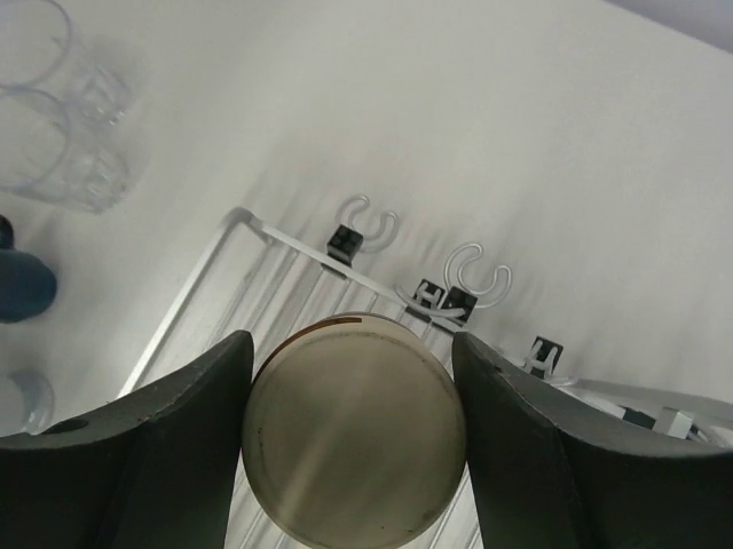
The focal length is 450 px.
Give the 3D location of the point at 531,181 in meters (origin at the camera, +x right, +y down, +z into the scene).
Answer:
(0.147, -0.086, 0.396)

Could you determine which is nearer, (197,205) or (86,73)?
(197,205)

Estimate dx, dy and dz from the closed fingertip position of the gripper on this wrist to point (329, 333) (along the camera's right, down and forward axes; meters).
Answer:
(-0.007, -0.005, -0.024)

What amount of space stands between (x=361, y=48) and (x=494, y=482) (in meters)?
0.43

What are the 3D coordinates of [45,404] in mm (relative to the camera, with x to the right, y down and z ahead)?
(-281, 110, 388)

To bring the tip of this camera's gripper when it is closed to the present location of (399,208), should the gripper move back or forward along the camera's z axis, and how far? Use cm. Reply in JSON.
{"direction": "forward", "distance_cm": 25.1}

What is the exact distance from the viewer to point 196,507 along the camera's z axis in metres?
0.09

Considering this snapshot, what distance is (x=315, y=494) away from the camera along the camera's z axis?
12.1 cm

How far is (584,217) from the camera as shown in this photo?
15.23 inches

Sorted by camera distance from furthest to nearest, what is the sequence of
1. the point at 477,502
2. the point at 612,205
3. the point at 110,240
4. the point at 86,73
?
the point at 86,73 > the point at 110,240 > the point at 612,205 > the point at 477,502

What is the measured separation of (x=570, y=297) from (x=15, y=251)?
0.47 metres

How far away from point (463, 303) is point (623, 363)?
168 mm

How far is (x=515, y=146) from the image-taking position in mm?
402

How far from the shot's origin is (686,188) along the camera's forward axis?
38.5 cm

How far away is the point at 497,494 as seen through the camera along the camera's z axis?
0.10 meters

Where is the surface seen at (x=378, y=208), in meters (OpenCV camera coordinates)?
(0.011, -0.062, 0.401)

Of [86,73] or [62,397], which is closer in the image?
[62,397]

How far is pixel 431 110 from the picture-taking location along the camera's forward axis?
1.358 ft

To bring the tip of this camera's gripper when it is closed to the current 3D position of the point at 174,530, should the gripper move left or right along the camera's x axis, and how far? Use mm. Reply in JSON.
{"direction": "left", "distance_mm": 32}

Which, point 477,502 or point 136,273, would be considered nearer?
point 477,502

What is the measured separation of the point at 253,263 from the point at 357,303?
0.329ft

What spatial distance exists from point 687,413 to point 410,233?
263 mm

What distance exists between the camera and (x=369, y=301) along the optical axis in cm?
38.7

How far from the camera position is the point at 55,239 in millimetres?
417

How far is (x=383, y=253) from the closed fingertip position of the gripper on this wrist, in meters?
0.25

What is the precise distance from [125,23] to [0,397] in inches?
14.87

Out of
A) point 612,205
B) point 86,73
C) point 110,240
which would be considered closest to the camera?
point 612,205
